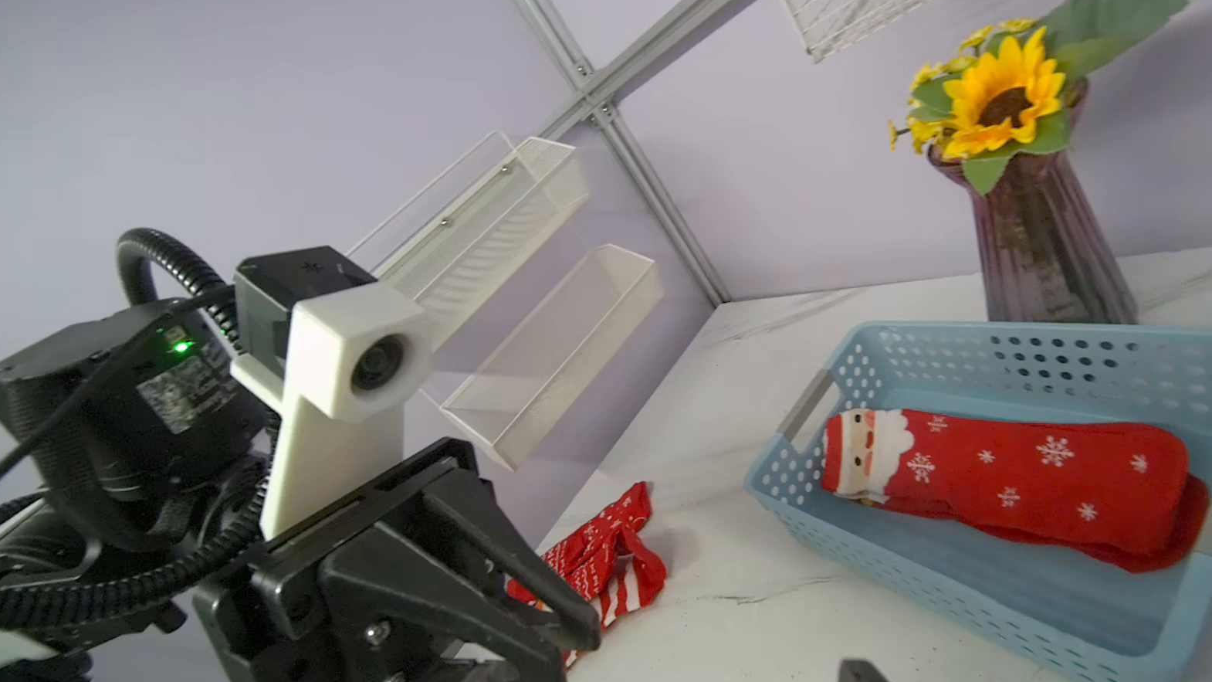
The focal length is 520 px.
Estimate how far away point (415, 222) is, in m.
0.687
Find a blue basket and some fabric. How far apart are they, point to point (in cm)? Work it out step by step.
Blue basket: pixel (1109, 626), depth ≈ 31.7 cm
Fabric: pixel (1099, 490), depth ≈ 34.9 cm
Difference across the image ≈ 7.4 cm
Depth difference = 34.9 − 31.7 = 3.2 cm
Straight-line distance = √(difference across the image² + depth difference²) = √(7.4² + 3.2²) = 8.1 cm
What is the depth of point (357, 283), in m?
0.156
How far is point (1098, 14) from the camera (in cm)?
31.1
